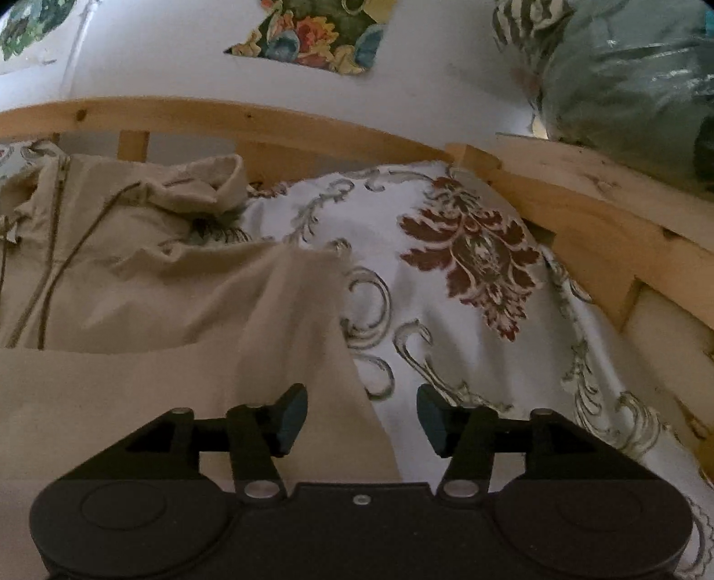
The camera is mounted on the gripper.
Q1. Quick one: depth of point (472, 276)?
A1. 27.2 cm

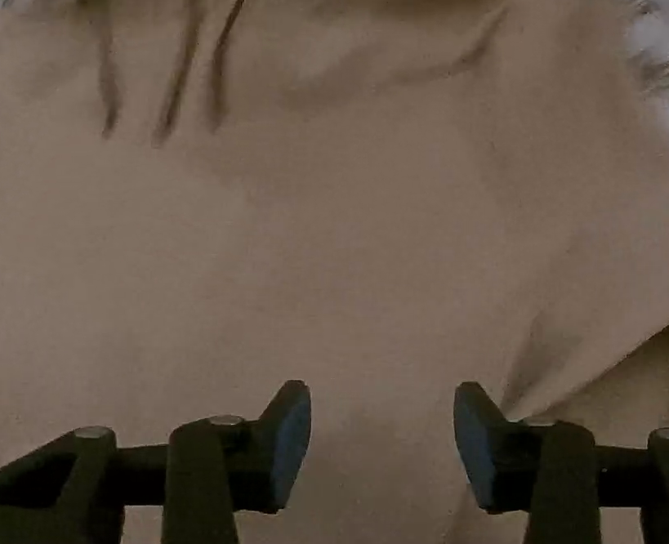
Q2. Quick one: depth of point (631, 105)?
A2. 27.1 cm

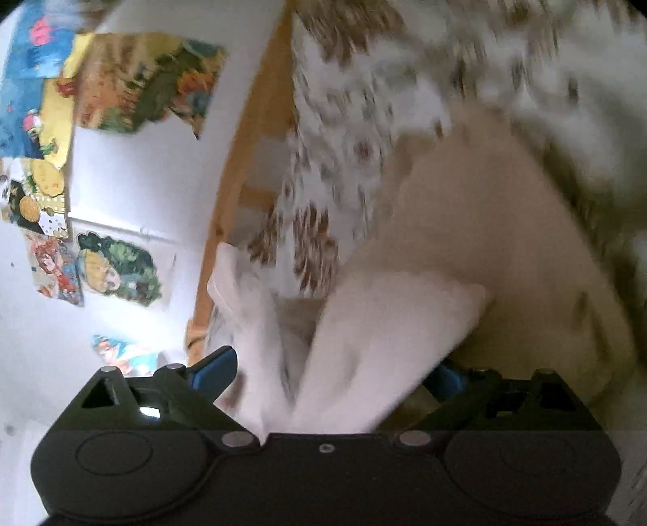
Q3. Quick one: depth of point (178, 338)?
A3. 105.5 cm

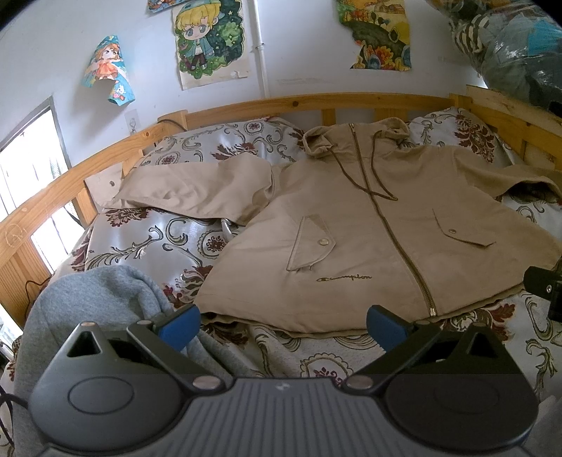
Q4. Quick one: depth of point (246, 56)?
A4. 73.0 cm

